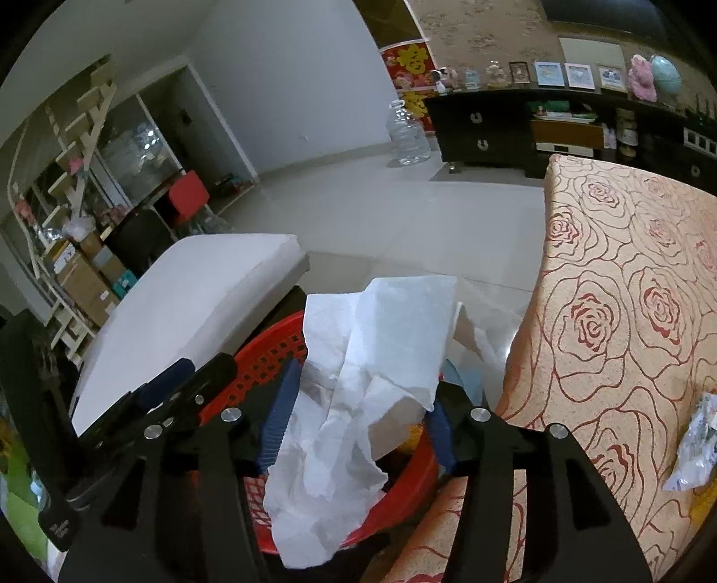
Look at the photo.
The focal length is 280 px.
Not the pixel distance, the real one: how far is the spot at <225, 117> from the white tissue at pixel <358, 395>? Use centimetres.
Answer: 376.1 cm
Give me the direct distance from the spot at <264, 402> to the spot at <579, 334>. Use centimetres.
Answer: 24.5 cm
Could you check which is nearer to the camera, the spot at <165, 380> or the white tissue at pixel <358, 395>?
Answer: the white tissue at pixel <358, 395>
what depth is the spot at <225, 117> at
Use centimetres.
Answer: 264.0 cm
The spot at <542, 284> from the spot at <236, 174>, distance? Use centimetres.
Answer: 407.0 cm
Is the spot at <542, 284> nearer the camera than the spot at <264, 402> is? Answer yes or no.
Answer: no
